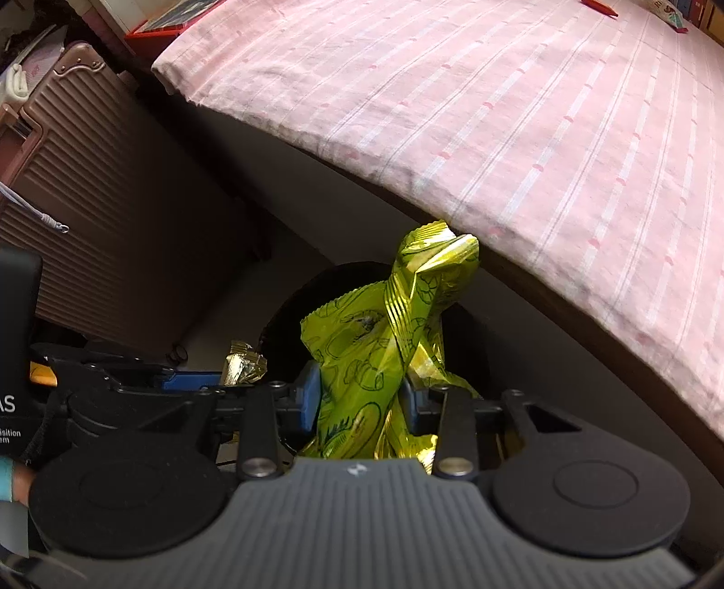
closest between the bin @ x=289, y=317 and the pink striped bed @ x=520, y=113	pink striped bed
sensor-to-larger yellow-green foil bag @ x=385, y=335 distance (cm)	12.0
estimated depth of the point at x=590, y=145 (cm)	14.4
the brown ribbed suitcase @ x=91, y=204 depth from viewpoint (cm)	44.7
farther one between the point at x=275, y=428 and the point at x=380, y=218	point at x=380, y=218
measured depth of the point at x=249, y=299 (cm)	89.9
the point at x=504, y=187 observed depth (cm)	14.7
